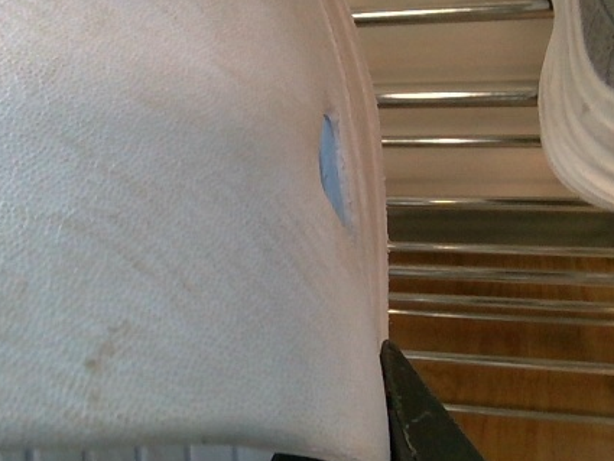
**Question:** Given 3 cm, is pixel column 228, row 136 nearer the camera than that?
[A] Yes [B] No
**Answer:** B

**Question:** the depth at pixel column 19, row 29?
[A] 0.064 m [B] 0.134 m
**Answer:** A

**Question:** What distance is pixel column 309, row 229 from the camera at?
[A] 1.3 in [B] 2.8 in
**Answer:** B

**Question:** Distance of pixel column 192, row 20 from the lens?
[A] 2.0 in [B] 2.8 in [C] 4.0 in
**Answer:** B

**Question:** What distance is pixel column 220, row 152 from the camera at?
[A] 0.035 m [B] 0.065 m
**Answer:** B

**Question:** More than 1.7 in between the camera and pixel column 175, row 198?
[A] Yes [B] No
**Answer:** A

